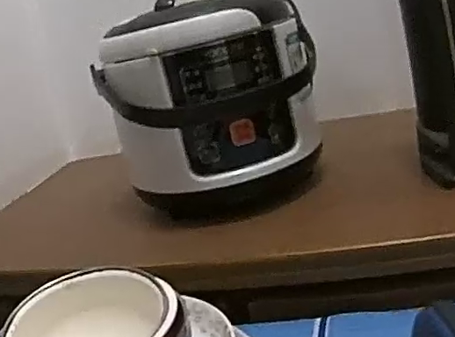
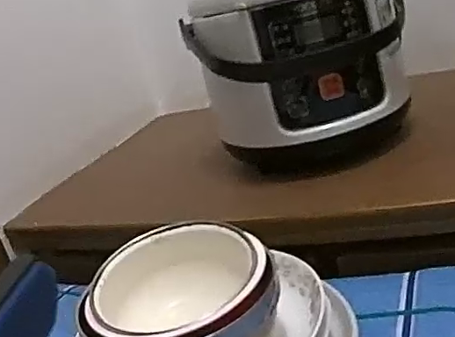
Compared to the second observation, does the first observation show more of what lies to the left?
no

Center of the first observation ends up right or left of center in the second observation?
right

